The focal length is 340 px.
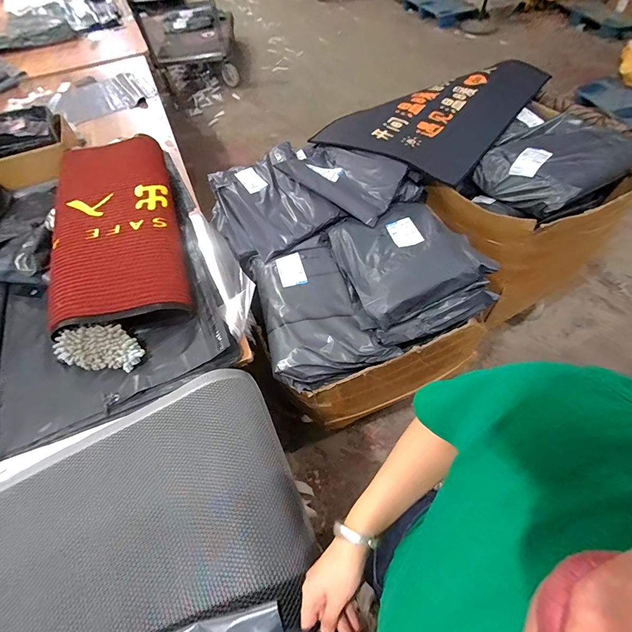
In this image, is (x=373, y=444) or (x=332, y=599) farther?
(x=373, y=444)

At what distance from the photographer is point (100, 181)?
101.9cm

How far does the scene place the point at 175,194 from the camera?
107.2cm

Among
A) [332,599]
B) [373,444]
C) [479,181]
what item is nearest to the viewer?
[332,599]

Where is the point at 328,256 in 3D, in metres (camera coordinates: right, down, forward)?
(0.038, -0.183, 1.038)

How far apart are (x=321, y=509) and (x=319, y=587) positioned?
93.8 centimetres

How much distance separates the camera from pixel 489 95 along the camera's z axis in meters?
1.25

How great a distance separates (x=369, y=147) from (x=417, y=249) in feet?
1.47

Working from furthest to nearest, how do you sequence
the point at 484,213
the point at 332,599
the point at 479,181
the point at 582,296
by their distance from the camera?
the point at 582,296 → the point at 479,181 → the point at 484,213 → the point at 332,599

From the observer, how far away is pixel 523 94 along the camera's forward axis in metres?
1.22

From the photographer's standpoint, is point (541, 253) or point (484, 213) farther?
point (541, 253)

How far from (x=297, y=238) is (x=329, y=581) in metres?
0.87

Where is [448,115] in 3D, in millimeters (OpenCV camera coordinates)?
(473, -715, 1209)

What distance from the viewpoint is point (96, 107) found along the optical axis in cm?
146.3

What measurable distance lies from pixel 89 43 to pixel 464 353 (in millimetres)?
2482

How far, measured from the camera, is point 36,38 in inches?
69.68

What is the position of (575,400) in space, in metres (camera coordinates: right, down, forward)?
(0.144, 0.047, 0.188)

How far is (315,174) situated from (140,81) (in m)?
1.04

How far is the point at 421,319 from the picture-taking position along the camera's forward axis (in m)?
0.93

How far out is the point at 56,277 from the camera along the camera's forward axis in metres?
0.81

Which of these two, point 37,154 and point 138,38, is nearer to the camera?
point 37,154

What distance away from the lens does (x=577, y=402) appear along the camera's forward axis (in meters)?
0.19

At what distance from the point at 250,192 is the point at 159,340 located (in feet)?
2.04
